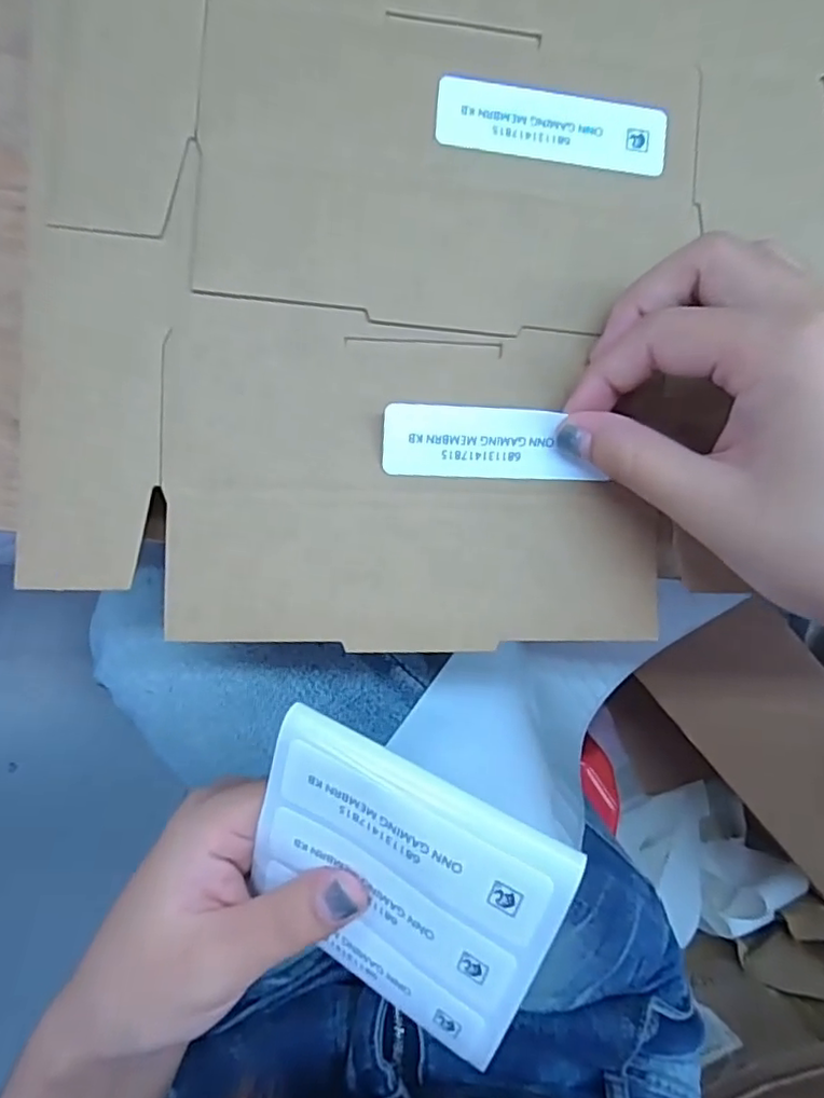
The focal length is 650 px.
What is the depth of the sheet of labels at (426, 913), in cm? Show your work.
Opposite edges: (259, 814), (541, 966)
Real size ~ 8.8 cm
Size in the image = sqrt((541 - 259)**2 + (966 - 814)**2) = 320 px
Distance from the camera = focal length * real size / size in the image = 650 * 8.8 / 320 = 17.9 cm
